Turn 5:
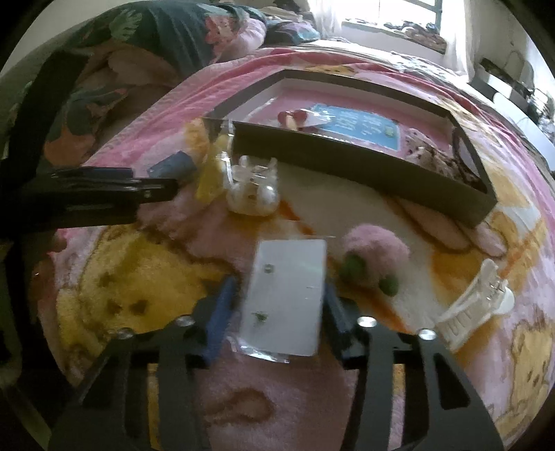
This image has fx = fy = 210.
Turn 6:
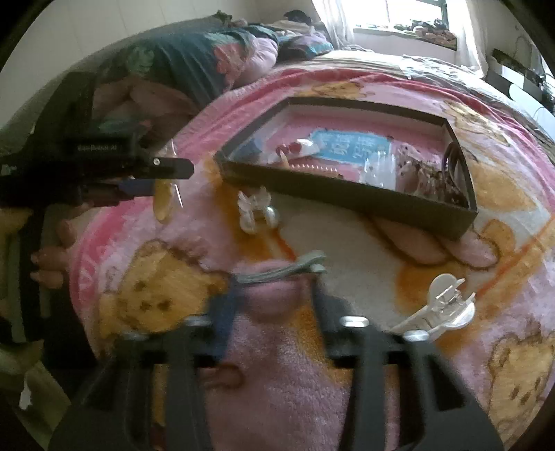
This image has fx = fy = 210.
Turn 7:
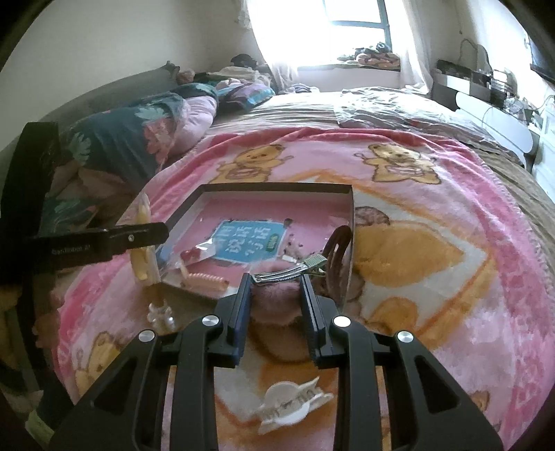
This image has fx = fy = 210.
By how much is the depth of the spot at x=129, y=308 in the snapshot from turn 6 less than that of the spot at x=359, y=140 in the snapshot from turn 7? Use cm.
35.6 cm
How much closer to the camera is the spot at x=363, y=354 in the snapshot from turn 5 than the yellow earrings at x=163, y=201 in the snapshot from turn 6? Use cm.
9.6 cm
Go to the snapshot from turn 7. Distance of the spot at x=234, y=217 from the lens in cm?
37.5 cm
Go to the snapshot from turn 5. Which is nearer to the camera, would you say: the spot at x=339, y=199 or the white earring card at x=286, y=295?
the white earring card at x=286, y=295
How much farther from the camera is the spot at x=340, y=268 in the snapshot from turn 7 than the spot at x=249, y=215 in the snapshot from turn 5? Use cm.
7.9 cm
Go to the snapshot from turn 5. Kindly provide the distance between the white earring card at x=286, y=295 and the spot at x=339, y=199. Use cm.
9.2 cm
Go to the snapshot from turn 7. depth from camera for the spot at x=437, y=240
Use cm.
24.9 cm
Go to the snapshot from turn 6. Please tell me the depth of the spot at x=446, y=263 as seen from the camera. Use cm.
14.1 cm
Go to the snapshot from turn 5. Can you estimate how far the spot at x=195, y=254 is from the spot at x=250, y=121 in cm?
19.1 cm
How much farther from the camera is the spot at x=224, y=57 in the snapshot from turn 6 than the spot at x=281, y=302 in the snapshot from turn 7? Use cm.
31.8 cm
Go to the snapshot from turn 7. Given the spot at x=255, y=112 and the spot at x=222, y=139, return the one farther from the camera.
the spot at x=255, y=112
